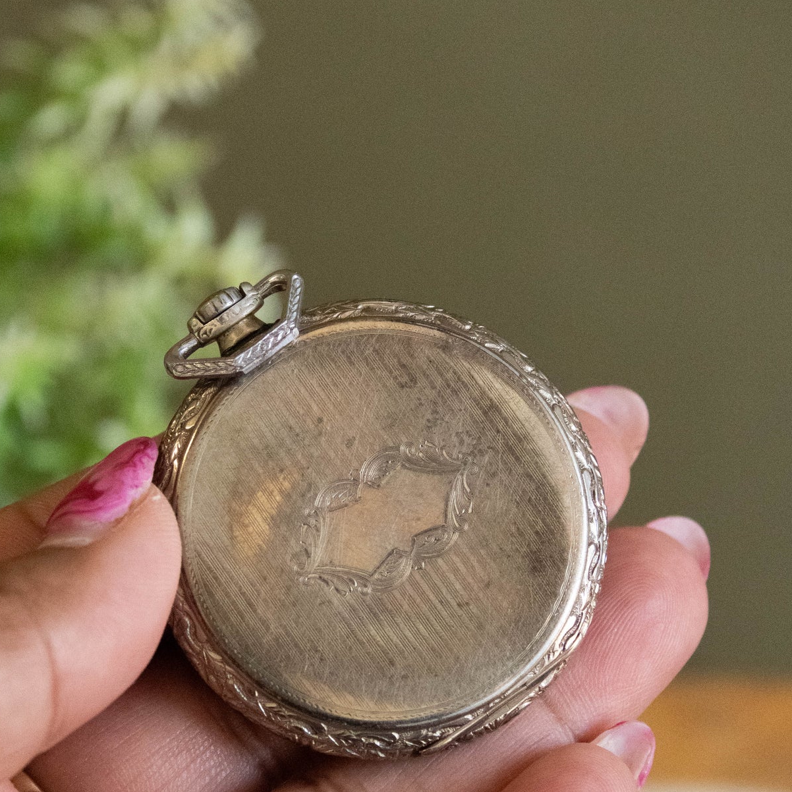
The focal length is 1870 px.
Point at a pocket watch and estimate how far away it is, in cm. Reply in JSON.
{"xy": [375, 520], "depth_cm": 20.0}
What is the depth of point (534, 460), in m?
0.202
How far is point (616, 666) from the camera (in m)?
0.208
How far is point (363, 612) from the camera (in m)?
0.198
